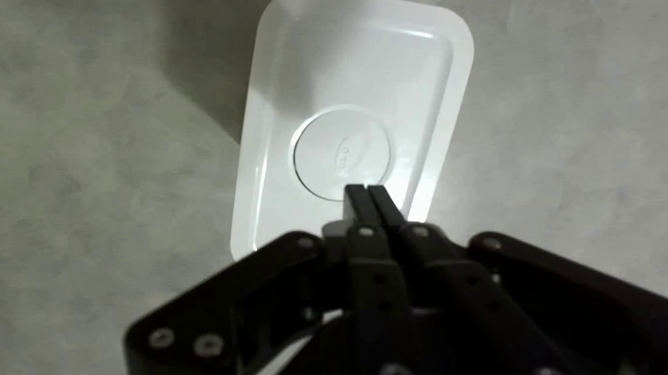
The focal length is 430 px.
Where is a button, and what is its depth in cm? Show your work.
Pixel: (322, 154)
Edges: (295, 172), (386, 132)
Span in the image = √((386 - 295)² + (172 - 132)²) = 99 px
Actual span ≈ 5.1 cm
Depth = focal length · actual span / span in the image = 430 · 5.1 / 99 = 22.2 cm
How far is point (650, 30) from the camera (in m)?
0.36
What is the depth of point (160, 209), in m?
0.41
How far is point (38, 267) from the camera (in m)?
0.43
